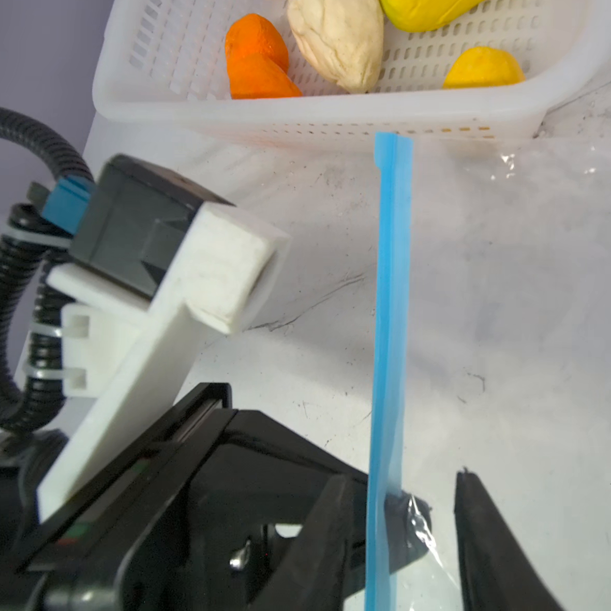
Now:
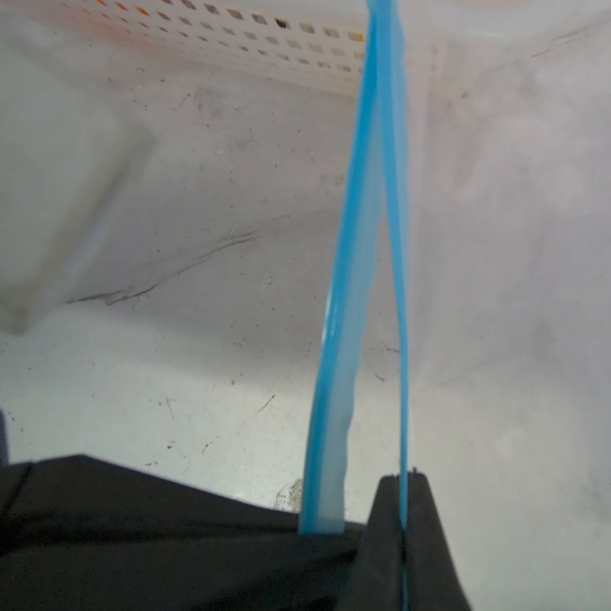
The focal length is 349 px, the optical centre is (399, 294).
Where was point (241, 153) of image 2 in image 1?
[354, 213]
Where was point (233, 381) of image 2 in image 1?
[346, 392]
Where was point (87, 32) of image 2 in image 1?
[263, 143]
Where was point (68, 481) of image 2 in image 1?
moved
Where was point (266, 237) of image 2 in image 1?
[371, 277]
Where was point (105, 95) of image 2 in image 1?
[272, 184]
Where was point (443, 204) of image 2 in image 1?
[521, 237]
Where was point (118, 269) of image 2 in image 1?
[276, 306]
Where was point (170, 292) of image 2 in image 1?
[307, 322]
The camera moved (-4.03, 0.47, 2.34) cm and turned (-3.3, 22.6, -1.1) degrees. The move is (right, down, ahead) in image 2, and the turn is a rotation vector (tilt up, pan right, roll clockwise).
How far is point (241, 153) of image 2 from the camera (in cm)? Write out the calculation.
In image 1: (354, 213)
Lens distortion: small, but non-square pixels can throw off triangulation
Depth ~ 22.0 cm
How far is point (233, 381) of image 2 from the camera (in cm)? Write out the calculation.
In image 1: (346, 392)
Lens distortion: small
Without the rotation = (346, 392) rotated by (3.3, -22.6, 1.1) degrees = (187, 381)
Shift in x = 187 - 233 = -46 px
Pixels from centre = 187 - 399 = -212 px
Depth = (focal length * move right - pixels from centre * move ahead) / shift = (349 * (-4.03) - (-212) * 2.34) / (-46) = (-1406.47 - (-496.08)) / (-46) = -910.39 / (-46) = 19.8 cm
